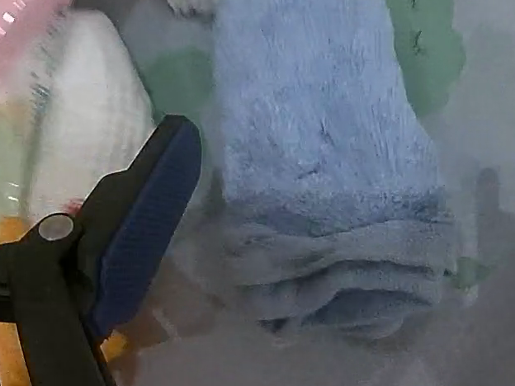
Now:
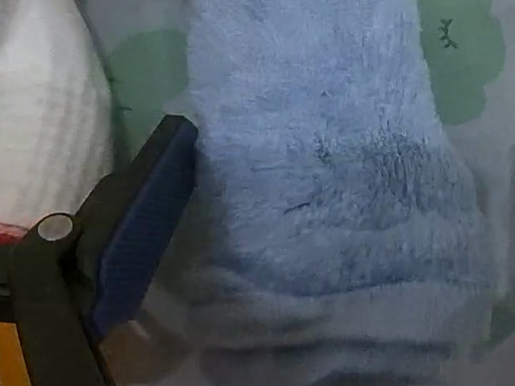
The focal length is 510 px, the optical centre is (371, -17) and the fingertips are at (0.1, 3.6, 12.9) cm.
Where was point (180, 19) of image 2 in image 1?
[204, 39]
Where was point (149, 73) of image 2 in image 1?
[178, 83]
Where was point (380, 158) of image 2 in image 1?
[368, 135]
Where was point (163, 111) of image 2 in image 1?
[174, 115]
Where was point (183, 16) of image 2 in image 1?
[207, 37]
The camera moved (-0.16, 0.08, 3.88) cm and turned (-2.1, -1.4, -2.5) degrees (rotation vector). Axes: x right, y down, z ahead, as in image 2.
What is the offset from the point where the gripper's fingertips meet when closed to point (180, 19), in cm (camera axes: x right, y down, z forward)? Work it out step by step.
In image 1: (204, 39)
Lens distortion: small
Without the rotation = (204, 39) rotated by (2.1, 1.4, 2.5) degrees = (216, 13)
Parallax in x = 216 - 180 = 36 px
Pixels from centre = 216 - 371 = -155 px
Depth = (focal length * move right - pixels from centre * move ahead) / parallax = (510 * (-0.16) - (-155) * 3.88) / 36 = (-81.6 - (-601.4)) / 36 = 519.8 / 36 = 14.4 cm
Right of the camera ≈ -5.7 cm
Down from the camera ≈ 1.1 cm
Offset = (right, down, depth) - fingertips = (-5.7, 1.1, 14.4) - (0.1, 3.6, 12.9) = (-5.8, -2.5, 1.5) cm
Would the fingertips close on that exact spot? no
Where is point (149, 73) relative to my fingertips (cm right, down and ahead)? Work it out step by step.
In image 1: (178, 83)
Lens distortion: large, but it has little effect on this depth
Without the rotation = (178, 83) rotated by (2.1, 1.4, 2.5) degrees = (190, 55)
Parallax in x = 190 - 149 = 41 px
Pixels from centre = 190 - 371 = -181 px
Depth = (focal length * move right - pixels from centre * move ahead) / parallax = (510 * (-0.16) - (-181) * 3.88) / 41 = (-81.6 - (-702.28)) / 41 = 620.68 / 41 = 15.1 cm
Right of the camera ≈ -7.1 cm
Down from the camera ≈ 2.9 cm
Offset = (right, down, depth) - fingertips = (-7.1, 2.9, 15.1) - (0.1, 3.6, 12.9) = (-7.2, -0.7, 2.2) cm
Would the fingertips close on that exact spot? no
